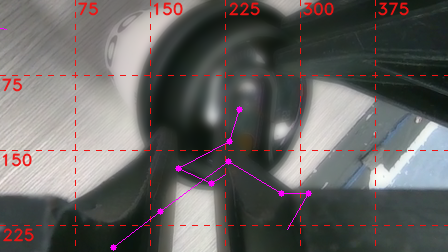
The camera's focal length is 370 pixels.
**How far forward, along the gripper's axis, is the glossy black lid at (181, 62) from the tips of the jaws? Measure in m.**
Depth-wise, along the approach, the glossy black lid at (181, 62) lies in front of the fingers by 0.016 m.

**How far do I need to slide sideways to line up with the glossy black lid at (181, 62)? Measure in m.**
The arm's lateral step to align the jaws with the glossy black lid at (181, 62) is 0.004 m to the left.

